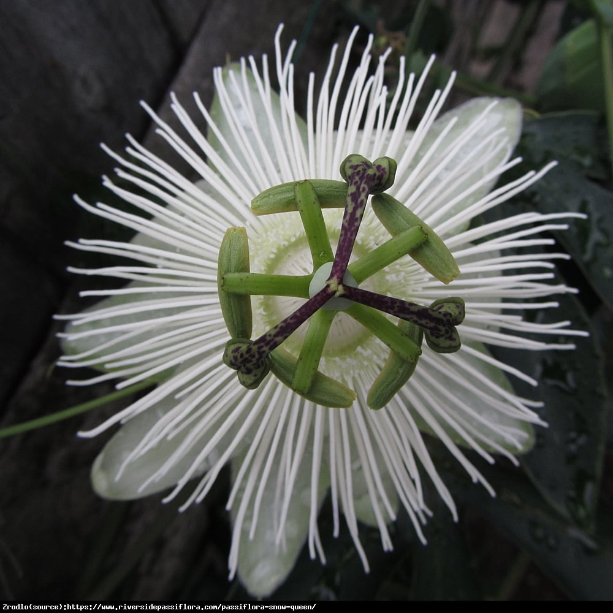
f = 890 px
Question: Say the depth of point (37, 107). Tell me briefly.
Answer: I'd say 14.6 cm.

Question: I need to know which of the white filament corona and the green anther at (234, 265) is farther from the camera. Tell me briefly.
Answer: Looks like the white filament corona.

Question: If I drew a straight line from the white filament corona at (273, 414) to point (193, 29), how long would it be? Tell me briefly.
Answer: Best guess: 7.7 cm.

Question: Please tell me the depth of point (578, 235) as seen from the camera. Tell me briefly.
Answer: Point (578, 235) sits about 15.8 cm away.

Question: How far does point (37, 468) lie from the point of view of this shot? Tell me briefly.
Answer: It's roughly 16.7 cm from the lens.

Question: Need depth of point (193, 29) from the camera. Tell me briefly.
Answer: Depth: 16.7 cm.

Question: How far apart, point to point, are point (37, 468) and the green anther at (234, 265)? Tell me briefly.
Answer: Roughly 7.6 cm in a straight line.

